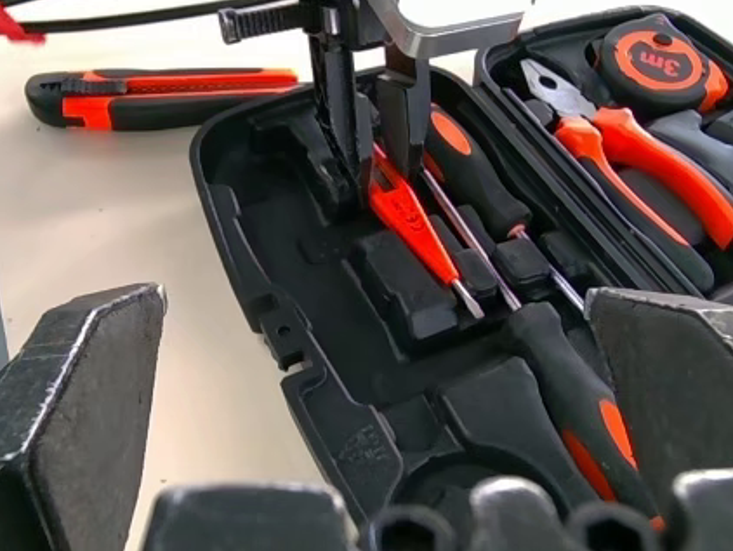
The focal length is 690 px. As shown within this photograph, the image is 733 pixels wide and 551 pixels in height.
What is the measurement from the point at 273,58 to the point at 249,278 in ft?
0.617

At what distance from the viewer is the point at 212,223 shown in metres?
0.271

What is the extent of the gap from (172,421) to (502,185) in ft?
0.553

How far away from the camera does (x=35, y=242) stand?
0.315 m

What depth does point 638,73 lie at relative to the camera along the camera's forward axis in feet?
1.138

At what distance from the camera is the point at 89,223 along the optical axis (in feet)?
1.057

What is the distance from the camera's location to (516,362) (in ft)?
0.801

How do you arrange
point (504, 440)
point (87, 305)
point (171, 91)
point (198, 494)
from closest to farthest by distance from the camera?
point (198, 494) < point (87, 305) < point (504, 440) < point (171, 91)

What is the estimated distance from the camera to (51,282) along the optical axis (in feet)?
0.986

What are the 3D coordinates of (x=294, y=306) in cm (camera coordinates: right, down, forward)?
(-2.6, 1.1, 25.2)

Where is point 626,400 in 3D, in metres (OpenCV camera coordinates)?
(0.035, 0.017, 0.095)

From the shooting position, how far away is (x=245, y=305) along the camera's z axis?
0.248m

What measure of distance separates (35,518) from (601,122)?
311 mm

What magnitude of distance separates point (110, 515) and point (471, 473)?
166mm

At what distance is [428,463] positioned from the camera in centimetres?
21.9

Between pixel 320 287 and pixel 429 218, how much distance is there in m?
0.054

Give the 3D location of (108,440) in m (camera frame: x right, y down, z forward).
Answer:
(-0.028, 0.018, 0.073)

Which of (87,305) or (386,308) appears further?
(386,308)

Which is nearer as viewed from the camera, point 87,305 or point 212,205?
point 87,305

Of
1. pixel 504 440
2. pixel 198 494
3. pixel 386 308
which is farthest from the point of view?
pixel 386 308

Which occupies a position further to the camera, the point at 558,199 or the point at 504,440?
the point at 558,199

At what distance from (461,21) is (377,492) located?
0.464ft

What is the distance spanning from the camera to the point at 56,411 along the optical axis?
0.204 ft
